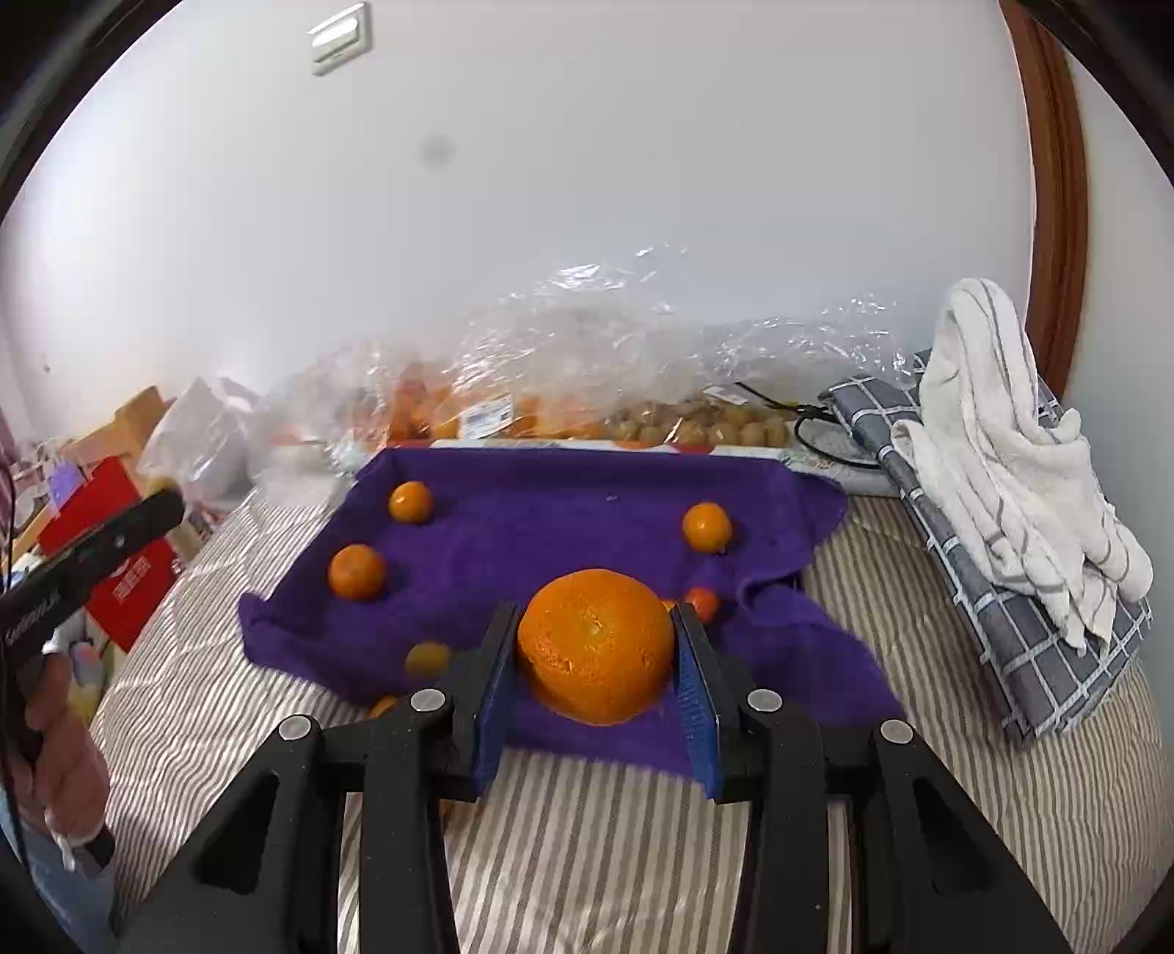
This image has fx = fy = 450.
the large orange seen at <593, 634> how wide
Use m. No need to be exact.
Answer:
0.04 metres wide.
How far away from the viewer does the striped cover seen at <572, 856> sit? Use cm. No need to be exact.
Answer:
It's about 16 centimetres away.
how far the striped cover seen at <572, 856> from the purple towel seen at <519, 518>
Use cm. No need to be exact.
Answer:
About 24 centimetres apart.
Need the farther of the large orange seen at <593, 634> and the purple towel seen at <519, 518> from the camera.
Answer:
Farther: the purple towel
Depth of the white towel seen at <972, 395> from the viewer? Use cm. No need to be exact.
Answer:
I'd say 22 centimetres.
